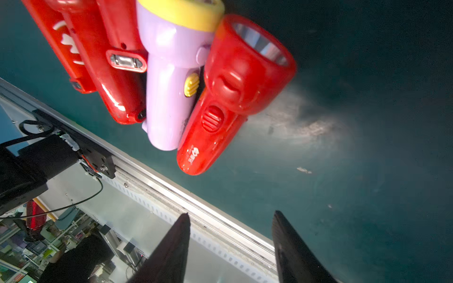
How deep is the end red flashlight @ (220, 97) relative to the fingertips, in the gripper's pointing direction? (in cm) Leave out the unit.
2.2
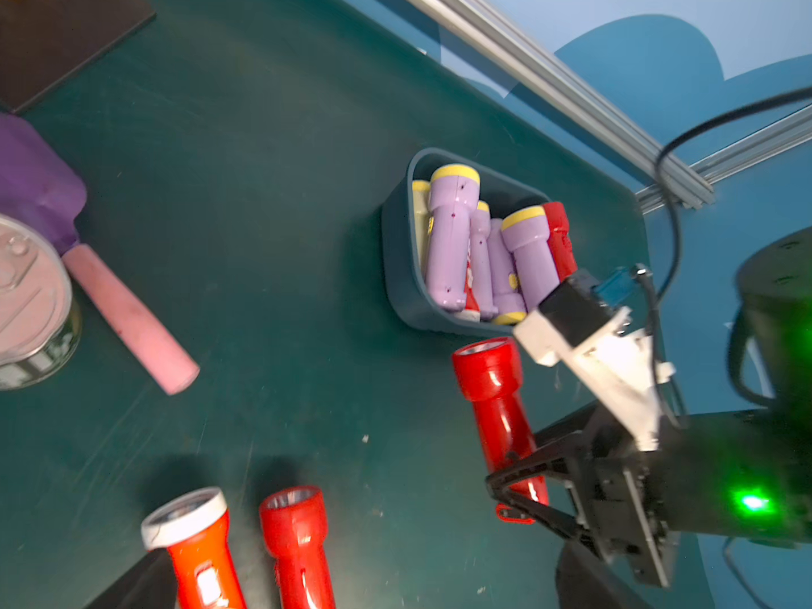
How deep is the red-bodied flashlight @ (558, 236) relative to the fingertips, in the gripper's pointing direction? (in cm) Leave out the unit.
35.1
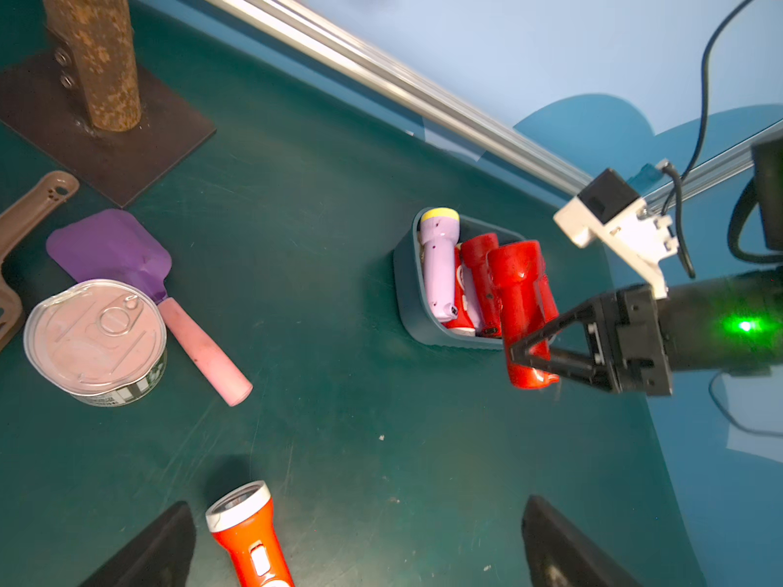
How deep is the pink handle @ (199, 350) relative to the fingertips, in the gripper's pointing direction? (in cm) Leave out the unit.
17.1
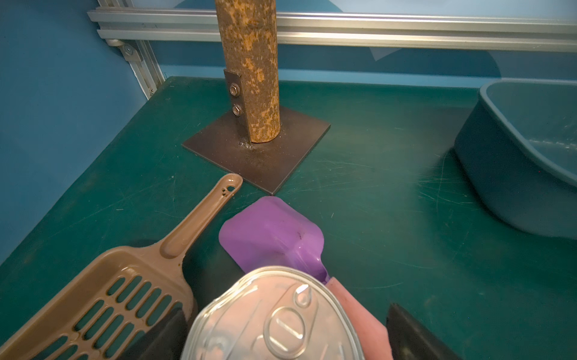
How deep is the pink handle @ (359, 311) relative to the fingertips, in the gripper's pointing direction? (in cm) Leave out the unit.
1.5
